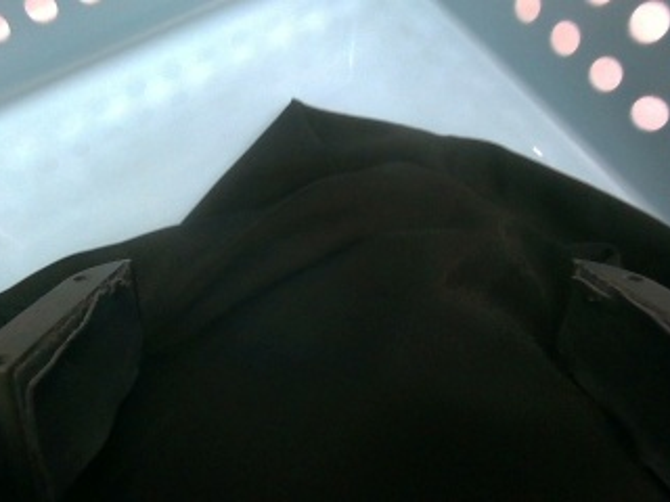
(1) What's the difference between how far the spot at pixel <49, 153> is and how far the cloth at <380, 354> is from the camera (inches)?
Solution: 1.4
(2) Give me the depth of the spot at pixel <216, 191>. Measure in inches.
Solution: 4.9
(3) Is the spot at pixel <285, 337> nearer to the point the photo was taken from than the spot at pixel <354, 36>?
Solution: yep
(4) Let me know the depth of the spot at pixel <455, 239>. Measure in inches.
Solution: 4.1
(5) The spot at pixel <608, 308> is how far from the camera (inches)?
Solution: 3.2
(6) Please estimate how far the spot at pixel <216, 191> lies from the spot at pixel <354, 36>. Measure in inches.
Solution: 2.9
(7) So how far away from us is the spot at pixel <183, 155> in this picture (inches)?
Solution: 5.3
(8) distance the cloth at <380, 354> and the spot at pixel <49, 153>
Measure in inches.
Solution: 4.5
